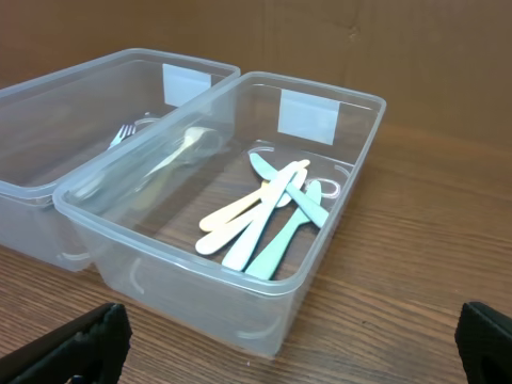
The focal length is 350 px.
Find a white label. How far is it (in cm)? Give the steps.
Pixel: (307, 118)
Endpoints: (280, 111), (336, 123)
Apparent size = √((336 - 280)² + (123 - 111)²) = 57 px
Actual size ≈ 8.0 cm
Distance = focal length · actual size / apparent size = 350 · 8.0 / 57 = 49.1 cm
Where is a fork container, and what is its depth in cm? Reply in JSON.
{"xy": [34, 128], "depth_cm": 39.8}
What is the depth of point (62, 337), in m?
0.07
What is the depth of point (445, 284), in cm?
32.2
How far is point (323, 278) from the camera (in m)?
0.32
